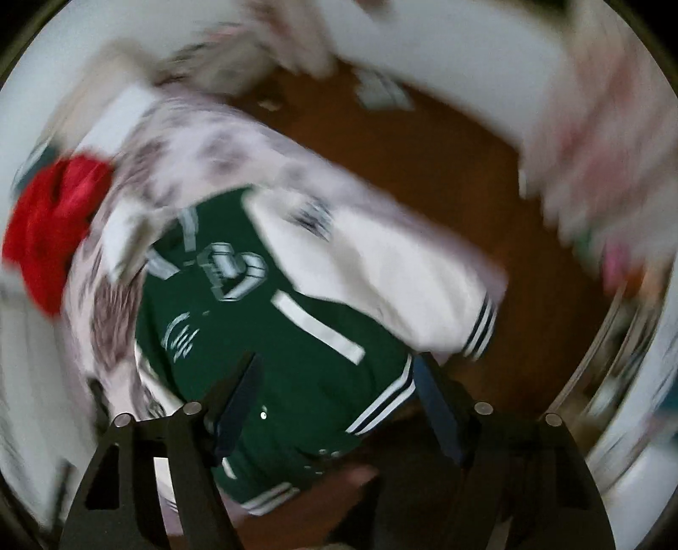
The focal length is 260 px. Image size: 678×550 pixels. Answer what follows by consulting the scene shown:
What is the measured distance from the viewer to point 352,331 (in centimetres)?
33.7

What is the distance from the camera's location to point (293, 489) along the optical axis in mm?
320

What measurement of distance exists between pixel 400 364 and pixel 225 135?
0.605 metres

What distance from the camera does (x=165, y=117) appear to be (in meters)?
0.634

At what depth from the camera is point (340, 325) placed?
34.3cm

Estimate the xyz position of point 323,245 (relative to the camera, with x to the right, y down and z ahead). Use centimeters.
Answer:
(-1.8, -5.7, 35.3)

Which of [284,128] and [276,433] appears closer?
[276,433]

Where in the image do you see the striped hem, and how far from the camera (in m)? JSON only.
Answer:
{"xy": [382, 402], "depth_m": 0.316}

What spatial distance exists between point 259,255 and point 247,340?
0.436 feet

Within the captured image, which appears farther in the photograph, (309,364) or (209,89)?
(209,89)

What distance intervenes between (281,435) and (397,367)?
203 mm

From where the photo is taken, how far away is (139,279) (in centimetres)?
56.1

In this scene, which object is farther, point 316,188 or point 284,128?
point 284,128

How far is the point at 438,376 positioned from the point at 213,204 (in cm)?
47.9

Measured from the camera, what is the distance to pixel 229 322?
0.394 m

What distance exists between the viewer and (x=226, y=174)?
47.1 centimetres

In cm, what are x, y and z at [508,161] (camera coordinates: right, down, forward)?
(65.5, -48.1, 74.5)

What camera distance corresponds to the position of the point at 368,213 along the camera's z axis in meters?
0.356
